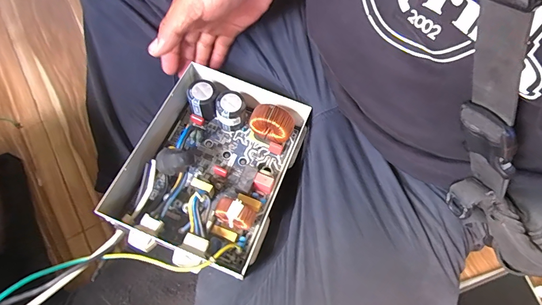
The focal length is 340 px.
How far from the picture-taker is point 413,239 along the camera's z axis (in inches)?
14.01

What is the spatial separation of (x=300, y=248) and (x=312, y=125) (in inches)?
5.46

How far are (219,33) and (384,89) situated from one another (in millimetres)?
202

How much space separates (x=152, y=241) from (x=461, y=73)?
306mm

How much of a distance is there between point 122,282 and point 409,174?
0.36 meters

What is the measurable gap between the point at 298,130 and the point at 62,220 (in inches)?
15.71

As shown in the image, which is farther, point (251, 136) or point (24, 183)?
point (24, 183)

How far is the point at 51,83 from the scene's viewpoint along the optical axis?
23.22 inches

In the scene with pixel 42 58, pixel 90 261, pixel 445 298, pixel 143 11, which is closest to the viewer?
pixel 90 261

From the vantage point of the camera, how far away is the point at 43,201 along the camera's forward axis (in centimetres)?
53.7

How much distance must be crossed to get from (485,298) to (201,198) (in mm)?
417

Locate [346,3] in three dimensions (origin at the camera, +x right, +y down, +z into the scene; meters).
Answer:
(0.068, -0.134, 0.303)

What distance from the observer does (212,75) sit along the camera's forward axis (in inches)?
16.34

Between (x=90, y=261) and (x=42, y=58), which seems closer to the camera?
(x=90, y=261)

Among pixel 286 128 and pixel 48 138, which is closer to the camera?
pixel 286 128

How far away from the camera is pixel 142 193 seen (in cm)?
36.0

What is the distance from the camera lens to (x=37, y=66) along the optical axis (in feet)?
1.98

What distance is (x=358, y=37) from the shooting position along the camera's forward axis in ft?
1.00

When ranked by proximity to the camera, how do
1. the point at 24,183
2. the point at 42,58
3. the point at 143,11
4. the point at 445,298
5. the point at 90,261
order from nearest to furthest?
the point at 90,261 < the point at 445,298 < the point at 143,11 < the point at 24,183 < the point at 42,58

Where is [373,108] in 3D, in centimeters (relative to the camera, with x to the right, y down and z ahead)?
(10.0, -4.3, 32.8)

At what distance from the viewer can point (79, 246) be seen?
509mm

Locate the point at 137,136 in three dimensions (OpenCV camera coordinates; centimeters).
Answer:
(-17.9, -2.2, 44.9)

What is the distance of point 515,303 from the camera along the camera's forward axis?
461 millimetres
